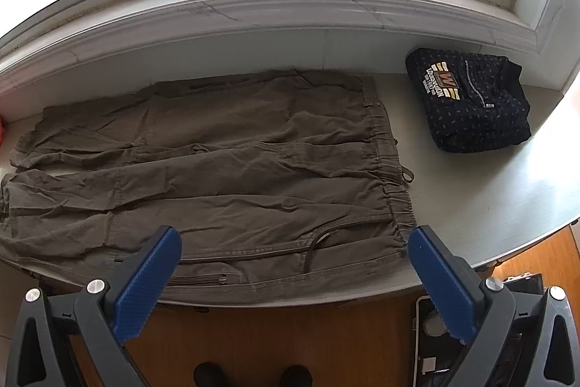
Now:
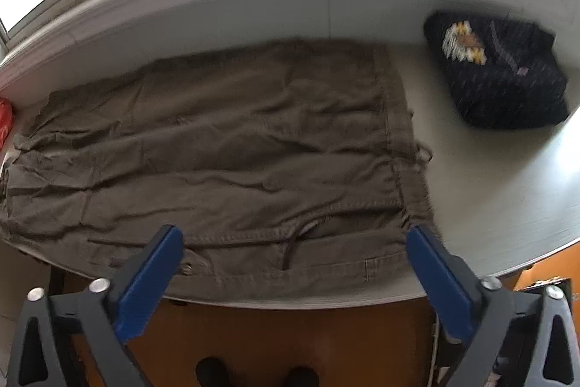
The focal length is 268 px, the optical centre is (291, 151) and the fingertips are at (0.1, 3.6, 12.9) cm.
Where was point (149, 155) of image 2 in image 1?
[173, 180]
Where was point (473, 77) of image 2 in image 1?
[448, 112]
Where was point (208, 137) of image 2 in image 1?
[229, 165]
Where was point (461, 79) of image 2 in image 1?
[439, 114]
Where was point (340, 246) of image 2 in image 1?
[349, 251]
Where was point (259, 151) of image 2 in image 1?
[275, 177]
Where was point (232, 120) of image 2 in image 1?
[249, 149]
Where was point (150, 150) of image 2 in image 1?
[174, 176]
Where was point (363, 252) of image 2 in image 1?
[367, 254]
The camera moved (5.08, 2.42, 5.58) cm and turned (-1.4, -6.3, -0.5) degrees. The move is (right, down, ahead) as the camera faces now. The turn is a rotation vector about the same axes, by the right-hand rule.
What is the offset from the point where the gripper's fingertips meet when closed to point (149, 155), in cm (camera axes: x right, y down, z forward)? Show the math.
Match in image 1: (173, 180)
Lens distortion: too large to triangulate
Estimated depth ≈ 28.5 cm
Right of the camera ≈ -16.8 cm
Down from the camera ≈ 0.4 cm
Offset = (right, down, depth) - fingertips = (-16.8, 0.4, 28.5) - (0.1, 3.6, 12.9) = (-16.9, -3.2, 15.6) cm
Between the fingers? no
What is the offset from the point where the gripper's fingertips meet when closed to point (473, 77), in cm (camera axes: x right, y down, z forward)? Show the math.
Match in image 1: (448, 112)
Lens distortion: too large to triangulate
Estimated depth ≈ 24.5 cm
Right of the camera ≈ 20.7 cm
Down from the camera ≈ -8.5 cm
Offset = (right, down, depth) - fingertips = (20.7, -8.5, 24.5) - (0.1, 3.6, 12.9) = (20.6, -12.1, 11.6) cm
Between the fingers? no
